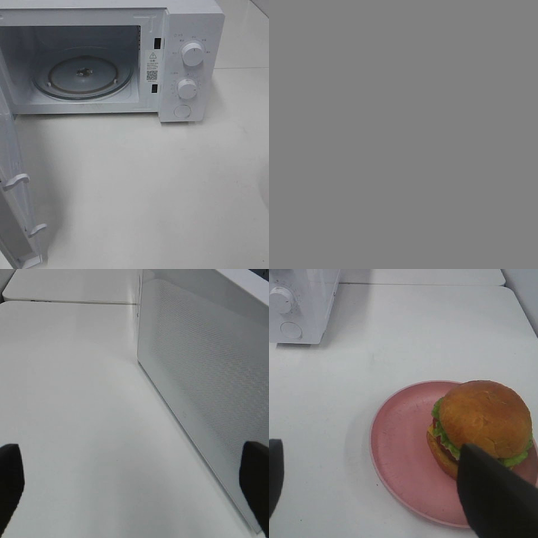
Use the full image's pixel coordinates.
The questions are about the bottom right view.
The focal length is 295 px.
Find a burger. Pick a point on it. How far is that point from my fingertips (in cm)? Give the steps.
Where the fingertips would meet: at (387, 483), depth: about 11.6 cm
Burger: at (484, 416), depth: about 29.6 cm
Ahead = object depth - fingertip depth = 29.6 - 11.6 = 18.0 cm
Right of the fingertips: about 10.4 cm
Down from the fingertips: about -0.6 cm
Total distance = sqrt(ahead^2 + right^2 + down^2) = sqrt(18.0^2 + 10.4^2 + (-0.6)^2) = 20.8 cm
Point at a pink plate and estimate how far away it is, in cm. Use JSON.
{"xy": [402, 442], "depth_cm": 38.1}
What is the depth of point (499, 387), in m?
0.319
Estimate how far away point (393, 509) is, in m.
0.341
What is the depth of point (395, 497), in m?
0.323
